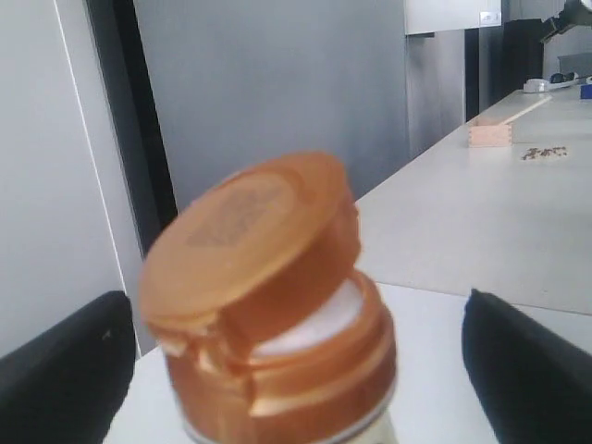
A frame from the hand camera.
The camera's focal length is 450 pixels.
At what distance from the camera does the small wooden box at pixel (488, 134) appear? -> ~130.3 centimetres
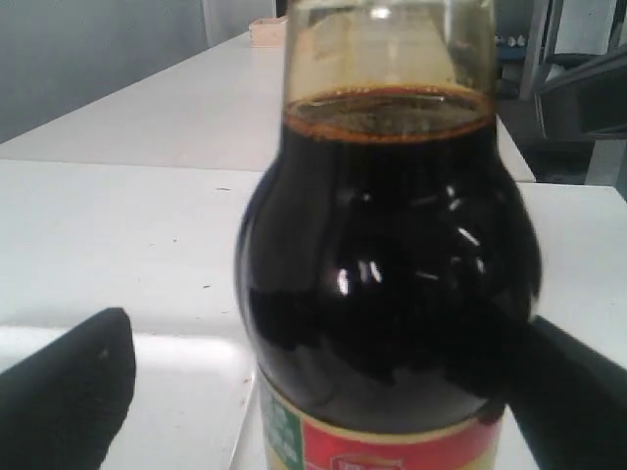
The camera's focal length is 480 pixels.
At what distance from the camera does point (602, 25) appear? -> ~196.7 centimetres
